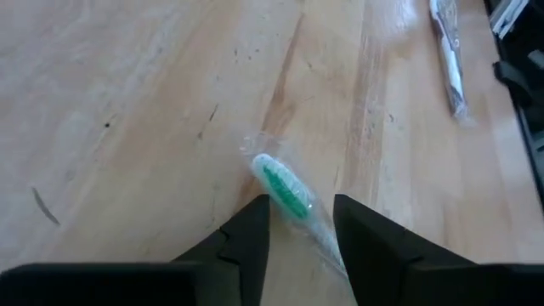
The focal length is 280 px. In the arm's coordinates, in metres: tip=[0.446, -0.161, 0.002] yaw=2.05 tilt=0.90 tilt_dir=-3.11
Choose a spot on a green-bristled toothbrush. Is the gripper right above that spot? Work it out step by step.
Green-bristled toothbrush: pixel (293, 196)
Going straight down, the gripper lands at: (299, 203)
Gap right in the picture ≈ -0.007 m
Gap up in the picture ≈ 0.000 m
Picture right, in the arm's axes = (cos(yaw), sin(yaw)) = (cos(2.05), sin(2.05)) = (-0.461, 0.887)
Picture up, in the arm's axes = (-sin(yaw), cos(yaw)) = (-0.887, -0.461)
Move = gap right × picture right + gap up × picture up = -0.007 × (-0.461, 0.887) + 0.000 × (-0.887, -0.461) = (0.003, -0.006) m
Target = tip + move = (0.446, -0.161) + (0.003, -0.006) = (0.449, -0.167) m
Distance to move = √(0.003² + (-0.006)²) = 0.007 m
Lined up (within 0.02 m)? 0.007 < 0.02, so yes
